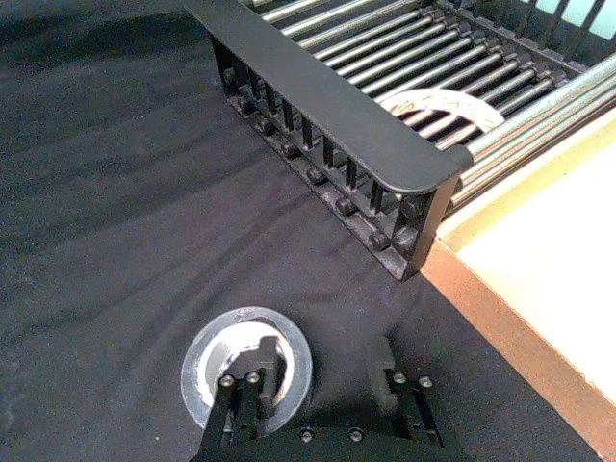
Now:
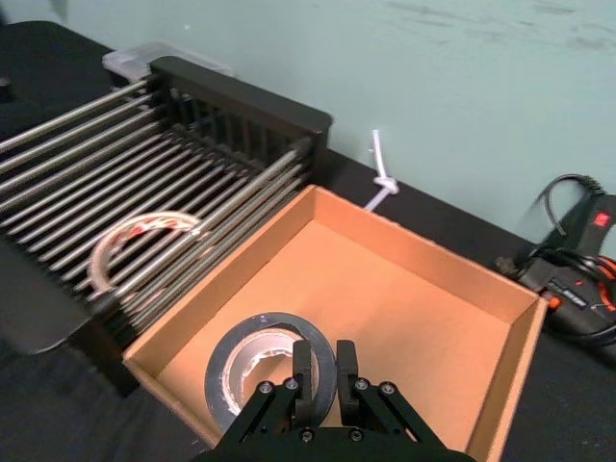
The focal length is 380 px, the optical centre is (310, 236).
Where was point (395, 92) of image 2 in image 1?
out of view
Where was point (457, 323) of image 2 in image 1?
out of view
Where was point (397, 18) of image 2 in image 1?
out of view
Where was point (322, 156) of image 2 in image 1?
out of view
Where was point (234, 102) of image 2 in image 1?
out of view
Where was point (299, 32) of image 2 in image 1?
out of view
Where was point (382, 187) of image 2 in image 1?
out of view
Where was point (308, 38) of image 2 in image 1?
out of view
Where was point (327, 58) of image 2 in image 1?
out of view
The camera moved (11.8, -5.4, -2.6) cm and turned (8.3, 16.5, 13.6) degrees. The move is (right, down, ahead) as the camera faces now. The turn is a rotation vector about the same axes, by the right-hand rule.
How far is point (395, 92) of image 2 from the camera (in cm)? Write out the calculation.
Same point in image 1: out of view, so can't triangulate
Estimated depth ≈ 35.3 cm
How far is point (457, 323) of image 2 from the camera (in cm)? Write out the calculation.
Same point in image 1: out of view, so can't triangulate
Estimated depth ≈ 28.7 cm
